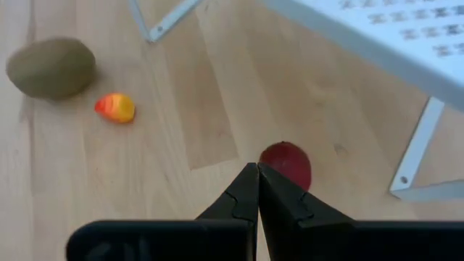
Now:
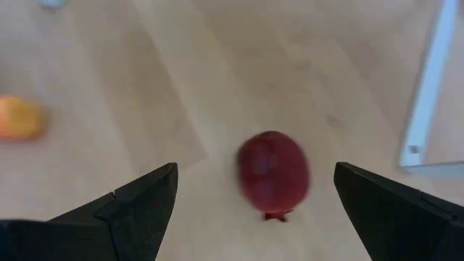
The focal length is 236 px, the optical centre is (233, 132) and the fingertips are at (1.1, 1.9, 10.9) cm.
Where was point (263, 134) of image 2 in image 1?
[282, 142]
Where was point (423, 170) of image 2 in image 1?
[407, 195]
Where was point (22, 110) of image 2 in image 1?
[128, 105]
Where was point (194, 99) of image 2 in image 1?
[236, 113]
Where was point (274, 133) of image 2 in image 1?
[289, 143]
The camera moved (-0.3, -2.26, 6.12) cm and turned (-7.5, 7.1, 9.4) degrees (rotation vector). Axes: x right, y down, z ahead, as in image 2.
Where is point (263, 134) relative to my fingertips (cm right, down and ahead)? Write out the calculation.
In image 1: (282, 142)
Lens distortion: small
Without the rotation = (282, 142) rotated by (7.5, -7.1, -9.4) degrees = (251, 106)
Shift in y = 106 - 134 = -28 px
Pixels from centre = 106 - 132 = -26 px
Depth = (focal length * move down - pixels from centre * move ahead) / shift = (236 * (-2.26) - (-26) * 6.12) / (-28) = (-533.36 - (-159.12)) / (-28) = -374.24 / (-28) = 13.4 cm
Right of the camera = (x - centre x) * depth / focal length = (263 - 233) * 13.4 / 236 = 1.7 cm
Down from the camera = (y - centre y) * depth / focal length = (134 - 132) * 13.4 / 236 = 0.1 cm
Offset = (right, down, depth) - fingertips = (1.7, 0.1, 13.4) - (1.1, 1.9, 10.9) = (0.6, -1.8, 2.5) cm
Between the fingers? no
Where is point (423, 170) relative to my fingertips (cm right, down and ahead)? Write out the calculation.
In image 1: (407, 195)
Lens distortion: small
Without the rotation = (407, 195) rotated by (7.5, -7.1, -9.4) degrees = (368, 135)
Shift in x = 368 - 423 = -55 px
Pixels from centre = 368 - 233 = 135 px
Depth = (focal length * move right - pixels from centre * move ahead) / shift = (236 * (-0.3) - 135 * 6.12) / (-55) = (-70.8 - 826.2) / (-55) = -897 / (-55) = 16.3 cm
Right of the camera ≈ 13.3 cm
Down from the camera ≈ 2.7 cm
Offset = (right, down, depth) - fingertips = (13.3, 2.7, 16.3) - (1.1, 1.9, 10.9) = (12.2, 0.8, 5.4) cm
Between the fingers? no
